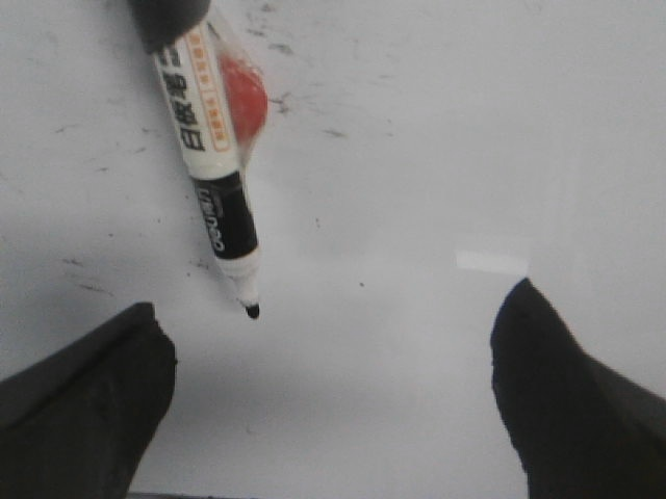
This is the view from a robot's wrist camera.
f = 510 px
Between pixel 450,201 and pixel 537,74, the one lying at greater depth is pixel 450,201.
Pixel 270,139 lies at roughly 16.6 cm from the camera.
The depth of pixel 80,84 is 15.6 cm.
